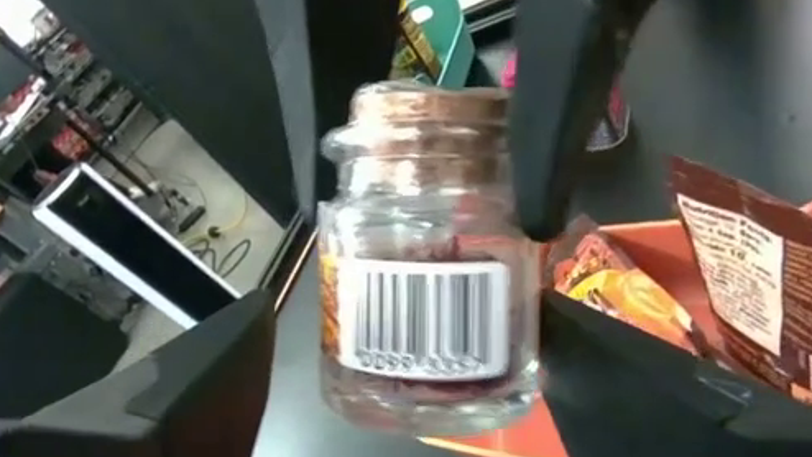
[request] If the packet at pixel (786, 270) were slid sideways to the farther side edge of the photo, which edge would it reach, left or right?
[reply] left
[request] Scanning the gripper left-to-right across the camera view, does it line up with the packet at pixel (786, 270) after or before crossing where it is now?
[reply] after
